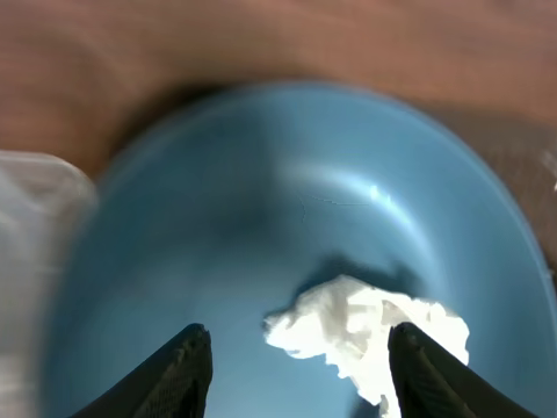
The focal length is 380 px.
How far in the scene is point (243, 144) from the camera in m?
0.181

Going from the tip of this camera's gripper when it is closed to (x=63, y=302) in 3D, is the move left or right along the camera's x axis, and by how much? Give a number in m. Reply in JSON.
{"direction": "left", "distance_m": 0.074}

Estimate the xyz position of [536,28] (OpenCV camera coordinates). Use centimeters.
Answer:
(20.0, -14.0, 28.0)

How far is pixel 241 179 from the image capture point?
7.35 inches

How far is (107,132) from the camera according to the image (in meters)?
0.184

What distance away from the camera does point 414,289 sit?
0.197m

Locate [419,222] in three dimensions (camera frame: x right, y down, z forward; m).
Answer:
(0.077, 0.007, 0.202)

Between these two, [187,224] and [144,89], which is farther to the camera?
[144,89]

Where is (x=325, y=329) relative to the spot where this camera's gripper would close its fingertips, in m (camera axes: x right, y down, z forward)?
(0.017, 0.019, 0.072)

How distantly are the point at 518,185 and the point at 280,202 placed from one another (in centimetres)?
16.1

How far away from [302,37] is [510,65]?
0.158 metres

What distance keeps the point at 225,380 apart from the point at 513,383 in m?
0.127

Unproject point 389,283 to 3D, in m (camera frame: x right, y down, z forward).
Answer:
(0.058, 0.039, 0.196)

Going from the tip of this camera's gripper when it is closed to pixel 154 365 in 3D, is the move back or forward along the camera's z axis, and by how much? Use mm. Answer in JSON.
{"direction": "back", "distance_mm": 25}

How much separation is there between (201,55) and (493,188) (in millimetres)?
167

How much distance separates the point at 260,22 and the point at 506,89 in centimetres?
17.7

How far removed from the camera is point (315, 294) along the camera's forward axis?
0.178m

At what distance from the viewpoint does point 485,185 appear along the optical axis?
178 millimetres

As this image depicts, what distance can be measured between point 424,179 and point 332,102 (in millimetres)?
65

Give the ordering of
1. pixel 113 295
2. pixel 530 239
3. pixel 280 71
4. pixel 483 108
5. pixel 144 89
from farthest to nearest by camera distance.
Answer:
pixel 483 108 → pixel 280 71 → pixel 144 89 → pixel 530 239 → pixel 113 295

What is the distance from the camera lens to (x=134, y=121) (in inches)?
7.44

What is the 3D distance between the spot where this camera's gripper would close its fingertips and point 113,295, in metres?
0.083

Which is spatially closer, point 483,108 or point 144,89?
point 144,89

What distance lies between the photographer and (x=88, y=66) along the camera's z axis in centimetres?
19.1

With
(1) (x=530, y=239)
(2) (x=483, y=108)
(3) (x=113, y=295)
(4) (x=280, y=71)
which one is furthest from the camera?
(2) (x=483, y=108)

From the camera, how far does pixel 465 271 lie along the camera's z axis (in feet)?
0.622

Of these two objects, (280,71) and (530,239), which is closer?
(530,239)
